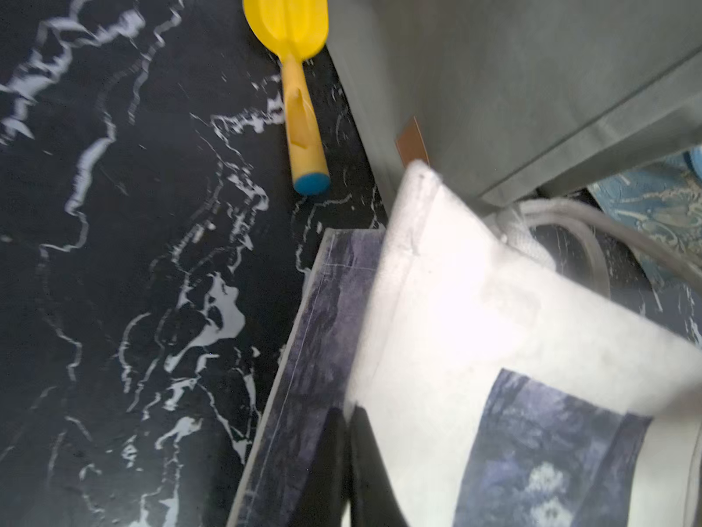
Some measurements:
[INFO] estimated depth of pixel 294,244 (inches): 8
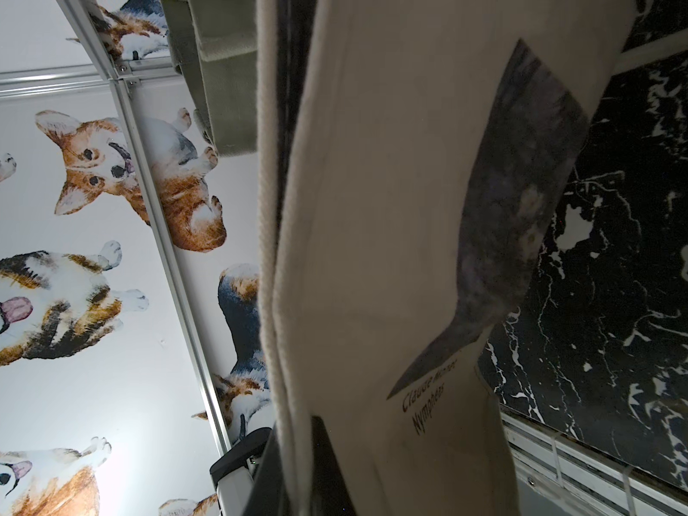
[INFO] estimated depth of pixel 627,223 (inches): 11
